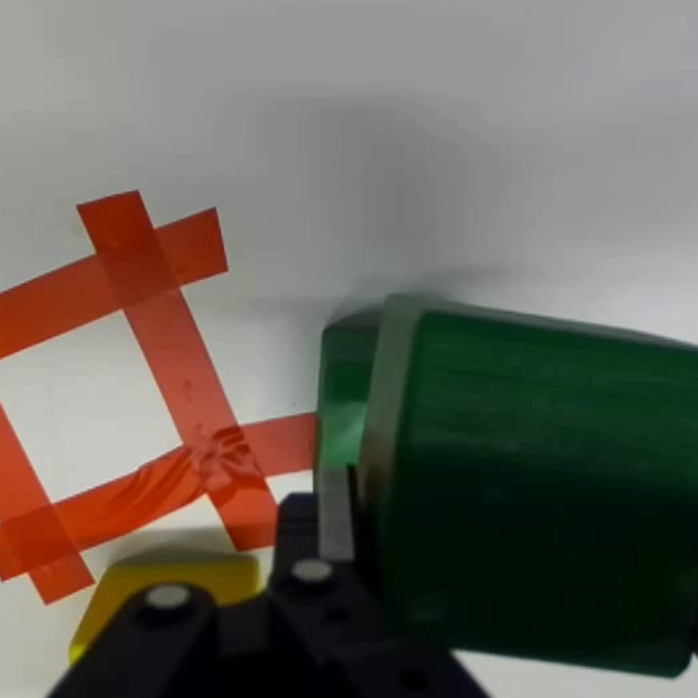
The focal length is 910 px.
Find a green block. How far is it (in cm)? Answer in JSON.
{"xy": [554, 500], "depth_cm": 13.6}
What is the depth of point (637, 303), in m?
0.272
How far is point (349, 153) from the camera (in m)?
0.258
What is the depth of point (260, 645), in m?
0.118
